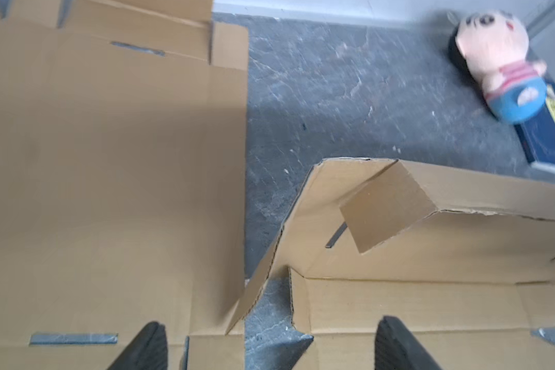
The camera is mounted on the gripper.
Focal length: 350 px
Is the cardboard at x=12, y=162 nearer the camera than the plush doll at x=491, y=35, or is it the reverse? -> the cardboard
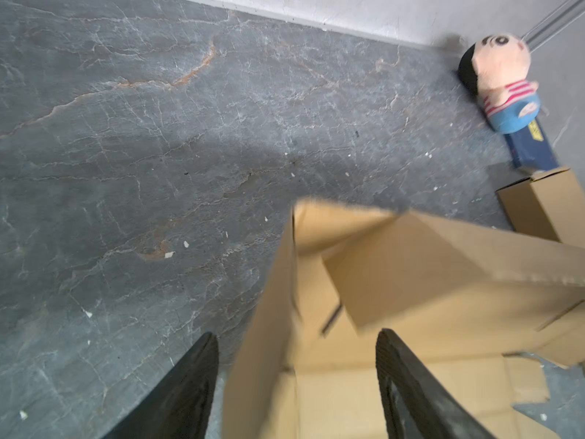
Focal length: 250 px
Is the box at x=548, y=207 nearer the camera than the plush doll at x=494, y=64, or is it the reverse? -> the box
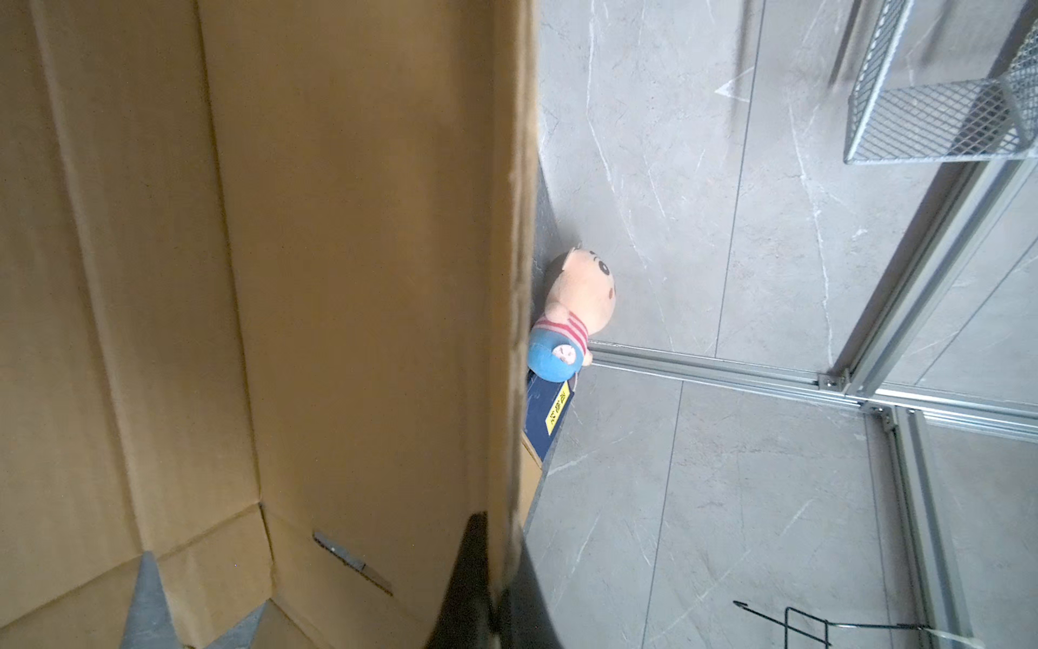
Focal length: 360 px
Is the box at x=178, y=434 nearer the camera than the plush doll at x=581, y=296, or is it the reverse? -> the box
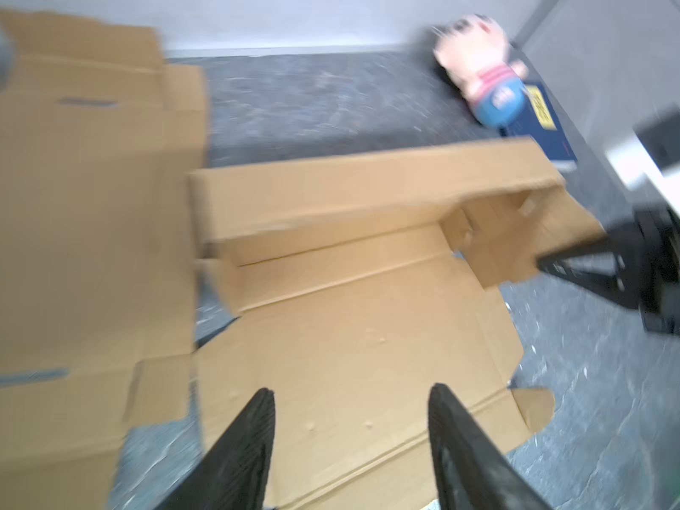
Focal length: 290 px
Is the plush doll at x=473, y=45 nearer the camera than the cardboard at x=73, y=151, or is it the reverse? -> the cardboard
